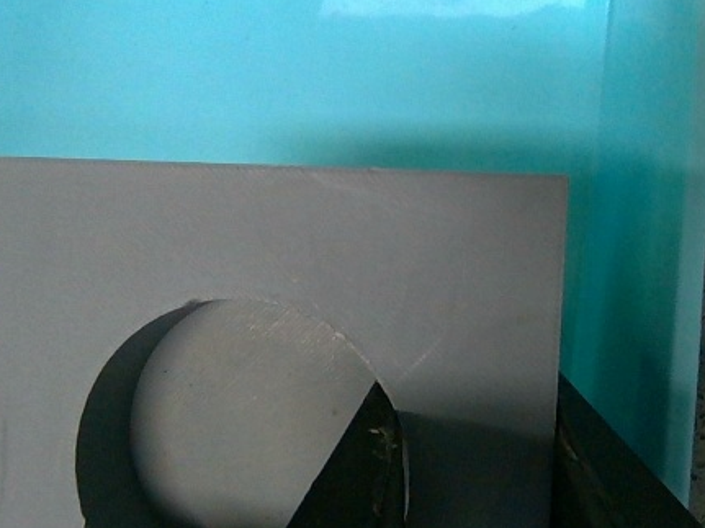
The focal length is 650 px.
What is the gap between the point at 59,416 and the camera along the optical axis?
0.327 ft

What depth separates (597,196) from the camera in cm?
19.5

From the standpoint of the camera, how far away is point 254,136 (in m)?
0.236

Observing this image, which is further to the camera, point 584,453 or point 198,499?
point 198,499

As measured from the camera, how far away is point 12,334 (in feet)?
0.330

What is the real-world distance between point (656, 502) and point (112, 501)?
0.080 m

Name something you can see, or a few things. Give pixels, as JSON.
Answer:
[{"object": "box wall", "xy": [642, 169]}]

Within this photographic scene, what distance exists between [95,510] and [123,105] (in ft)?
0.612

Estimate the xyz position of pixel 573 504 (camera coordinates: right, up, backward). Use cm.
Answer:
(2.7, -2.9, -7.8)

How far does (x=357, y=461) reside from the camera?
0.077 metres

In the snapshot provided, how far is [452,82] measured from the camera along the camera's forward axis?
0.222 m

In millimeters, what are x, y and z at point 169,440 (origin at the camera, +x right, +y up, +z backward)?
(-30, -29, -108)

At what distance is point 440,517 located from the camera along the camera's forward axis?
0.087 metres

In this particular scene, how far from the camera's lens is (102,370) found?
0.099 meters

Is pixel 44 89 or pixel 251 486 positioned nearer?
pixel 251 486

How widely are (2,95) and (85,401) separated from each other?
0.216 metres

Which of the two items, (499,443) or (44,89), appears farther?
(44,89)
